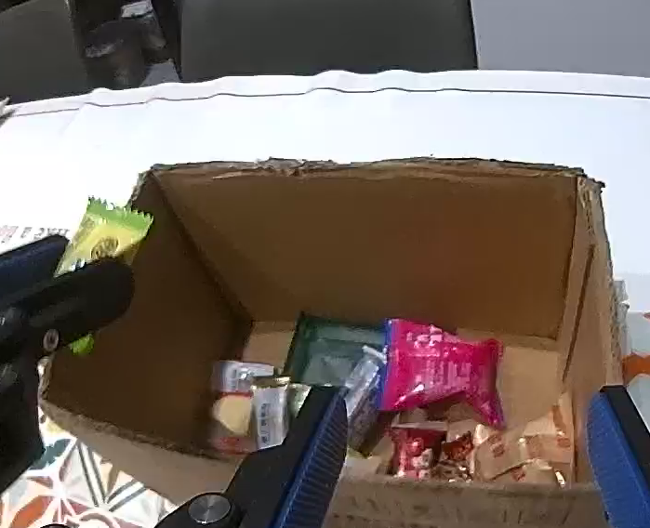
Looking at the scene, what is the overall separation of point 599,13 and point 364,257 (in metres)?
1.198

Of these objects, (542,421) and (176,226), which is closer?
(542,421)

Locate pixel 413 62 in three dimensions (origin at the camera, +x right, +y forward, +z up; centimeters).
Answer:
(9.2, 60.9, 22.5)

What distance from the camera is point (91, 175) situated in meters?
0.608

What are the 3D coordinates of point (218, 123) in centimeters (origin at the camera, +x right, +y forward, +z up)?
(-12.1, 60.7, 15.0)

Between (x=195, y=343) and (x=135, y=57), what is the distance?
2.190 meters

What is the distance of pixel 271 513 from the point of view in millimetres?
85

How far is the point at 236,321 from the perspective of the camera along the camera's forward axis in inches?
15.89

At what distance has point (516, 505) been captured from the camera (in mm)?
167

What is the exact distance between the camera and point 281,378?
1.167ft

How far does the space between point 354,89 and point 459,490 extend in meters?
0.490

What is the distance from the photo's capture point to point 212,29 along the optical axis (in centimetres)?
67.7

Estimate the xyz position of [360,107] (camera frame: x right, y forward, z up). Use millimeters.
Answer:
(32, 563, 157)

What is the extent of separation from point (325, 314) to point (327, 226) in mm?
88

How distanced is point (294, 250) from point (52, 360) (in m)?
0.150

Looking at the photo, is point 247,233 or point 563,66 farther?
point 563,66

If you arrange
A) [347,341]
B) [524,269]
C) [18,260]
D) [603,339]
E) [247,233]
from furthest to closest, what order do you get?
[347,341] → [247,233] → [524,269] → [603,339] → [18,260]

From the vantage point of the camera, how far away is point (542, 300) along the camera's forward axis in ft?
1.021

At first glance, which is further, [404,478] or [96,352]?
[96,352]

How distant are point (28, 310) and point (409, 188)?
186mm

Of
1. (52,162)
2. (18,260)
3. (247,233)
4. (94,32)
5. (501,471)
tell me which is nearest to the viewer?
(18,260)

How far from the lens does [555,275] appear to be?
0.953 feet

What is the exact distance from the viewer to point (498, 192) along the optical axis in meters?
0.254
